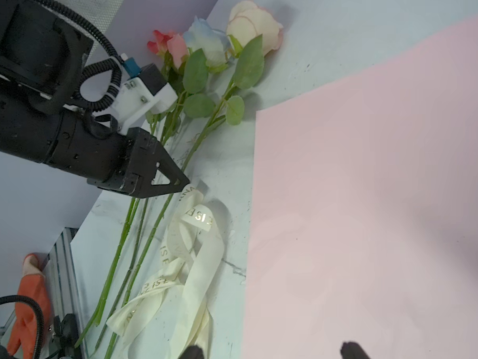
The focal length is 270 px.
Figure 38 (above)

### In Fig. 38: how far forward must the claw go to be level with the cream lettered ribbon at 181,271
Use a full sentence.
The cream lettered ribbon at 181,271 lies ahead of the gripper tips, along the gripper axis, by 18 cm.

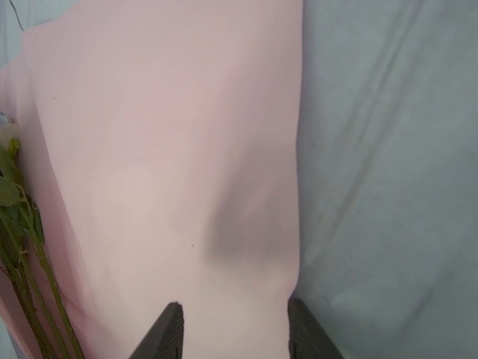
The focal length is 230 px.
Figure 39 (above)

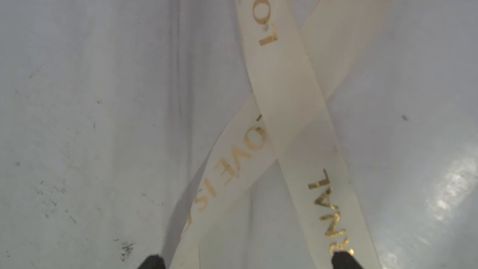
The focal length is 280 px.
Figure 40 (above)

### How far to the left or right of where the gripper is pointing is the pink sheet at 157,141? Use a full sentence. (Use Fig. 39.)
The lateral move that lines the hand up with the pink sheet at 157,141 is 4 cm left.

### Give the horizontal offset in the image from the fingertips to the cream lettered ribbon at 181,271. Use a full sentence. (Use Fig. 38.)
The horizontal offset in the image from the tool tip to the cream lettered ribbon at 181,271 is 10 cm left.

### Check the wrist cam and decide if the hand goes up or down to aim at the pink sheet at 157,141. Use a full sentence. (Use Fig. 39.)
To line up on the pink sheet at 157,141, the camera view shows the gripper should go up.

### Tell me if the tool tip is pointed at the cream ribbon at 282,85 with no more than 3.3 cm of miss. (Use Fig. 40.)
No.

